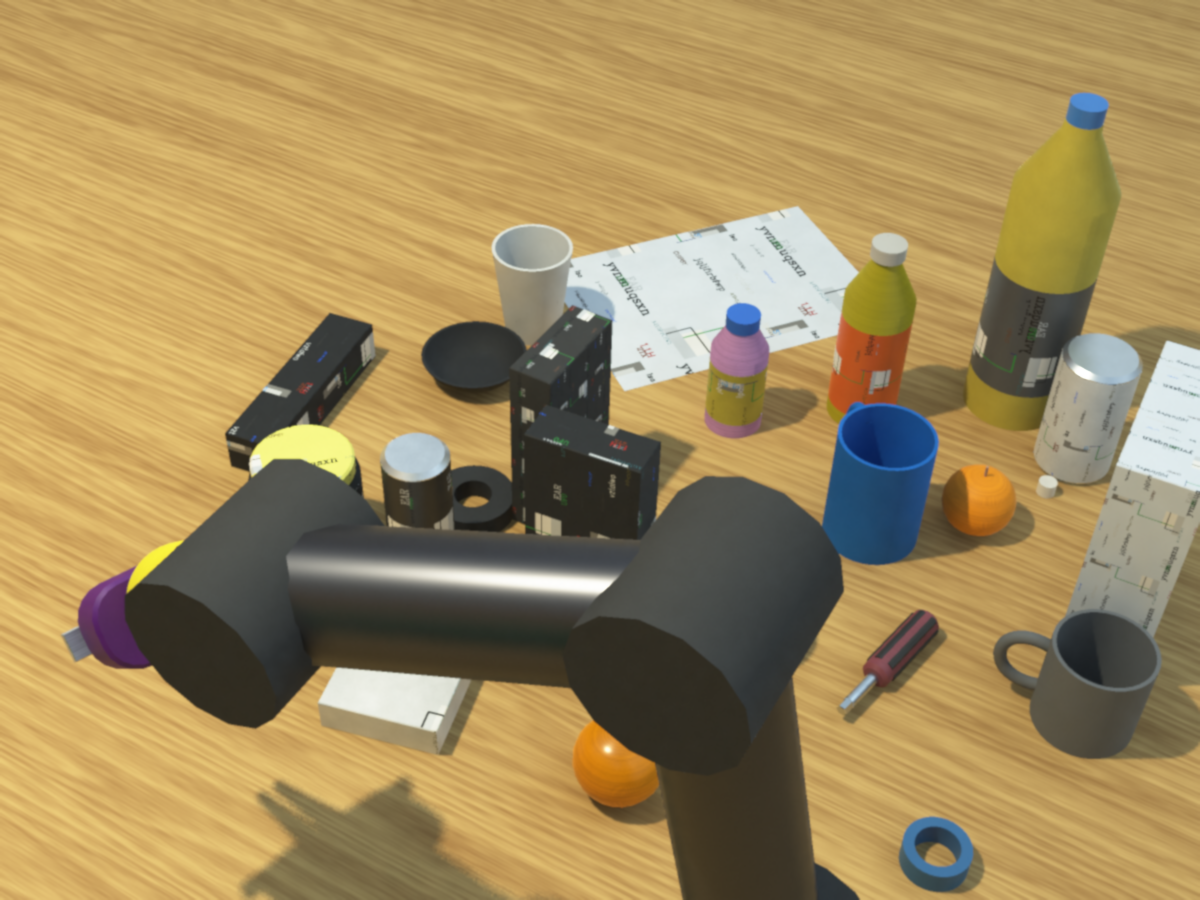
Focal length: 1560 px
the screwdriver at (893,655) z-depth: 1.18 m
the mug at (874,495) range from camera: 1.23 m
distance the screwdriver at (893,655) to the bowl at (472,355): 0.51 m
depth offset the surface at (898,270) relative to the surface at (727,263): -0.28 m
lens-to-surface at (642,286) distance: 1.56 m
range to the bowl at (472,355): 1.47 m
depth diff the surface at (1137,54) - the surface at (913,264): 0.34 m
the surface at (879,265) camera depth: 1.31 m
